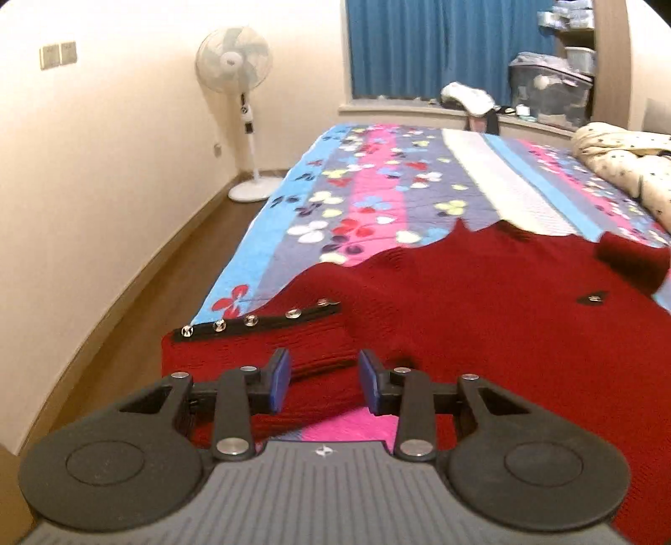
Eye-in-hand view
Question: What's the depth to the white standing fan at [248, 126] (meters)? Leave out the unit.
Answer: 1.79

Question: How far does the camera sit from the dark red knit sweater at [482, 310] (meters)? Leave out the unit.
Answer: 0.35

Question: Length of the straight line joining the white standing fan at [248, 126] and the dark red knit sweater at [482, 310] (meters)? Leave out the unit.
Answer: 1.90

Question: Guess how far the striped flowered bedspread at [378, 176] is from the lens. In meters, please. Leave out the unit.
Answer: 0.80

Question: When you look at this photo, can you tell me which of the two, point [418, 138] or point [364, 68], is positioned farther away from the camera that took it?
Answer: point [364, 68]

